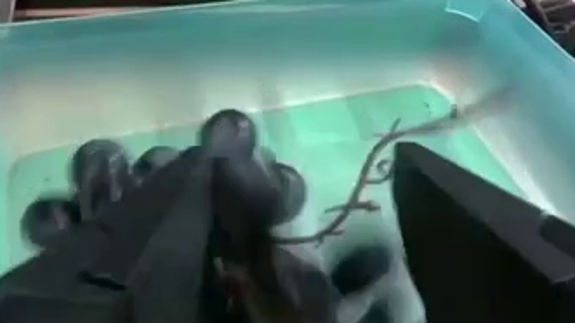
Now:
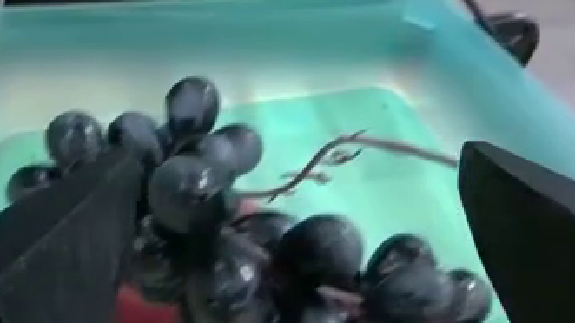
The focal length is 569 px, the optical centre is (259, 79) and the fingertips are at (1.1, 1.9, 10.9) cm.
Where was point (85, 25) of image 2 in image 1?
[99, 36]
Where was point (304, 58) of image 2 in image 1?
[340, 57]
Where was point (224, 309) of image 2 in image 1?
out of view
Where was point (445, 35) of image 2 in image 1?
[492, 25]
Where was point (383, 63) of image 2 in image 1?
[425, 58]
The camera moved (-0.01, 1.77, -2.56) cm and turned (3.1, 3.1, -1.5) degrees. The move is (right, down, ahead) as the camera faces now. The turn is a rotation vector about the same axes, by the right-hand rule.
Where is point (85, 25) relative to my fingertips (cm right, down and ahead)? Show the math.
Same point in image 1: (99, 36)
Lens distortion: small
With the camera's turn undone = (99, 36) rotated by (-3.1, -3.1, 1.5) degrees = (67, 62)
Disparity in y = 62 - 25 = 37 px
Pixels from centre = 62 - 79 = -17 px
Depth = (focal length * move down - pixels from centre * move ahead) / disparity = (569 * 1.77 - (-17) * (-2.56)) / 37 = (1007.13 - 43.52) / 37 = 963.61 / 37 = 26.0 cm
Right of the camera = (x - centre x) * depth / focal length = (85 - 259) * 26.0 / 569 = -8.0 cm
Down from the camera = (y - centre y) * depth / focal length = (25 - 79) * 26.0 / 569 = -2.5 cm
From the fingertips = (right, down, depth) - fingertips = (-8.0, -2.5, 26.0) - (1.1, 1.9, 10.9) = (-9.1, -4.4, 15.1) cm
If I closed now, would that point be between the fingertips? no
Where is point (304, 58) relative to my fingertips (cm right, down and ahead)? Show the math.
Same point in image 1: (340, 57)
Lens distortion: small
With the camera's turn undone = (340, 57) rotated by (-3.1, -3.1, 1.5) degrees = (309, 90)
Disparity in y = 90 - 58 = 32 px
Pixels from centre = 90 - 79 = 11 px
Depth = (focal length * move down - pixels from centre * move ahead) / disparity = (569 * 1.77 - 11 * (-2.56)) / 32 = (1007.13 - (-28.16)) / 32 = 1035.29 / 32 = 32.4 cm
Right of the camera = (x - centre x) * depth / focal length = (304 - 259) * 32.4 / 569 = 2.6 cm
Down from the camera = (y - centre y) * depth / focal length = (58 - 79) * 32.4 / 569 = -1.2 cm
From the fingertips = (right, down, depth) - fingertips = (2.6, -1.2, 32.4) - (1.1, 1.9, 10.9) = (1.5, -3.1, 21.5) cm
If I closed now, would that point be between the fingertips? no
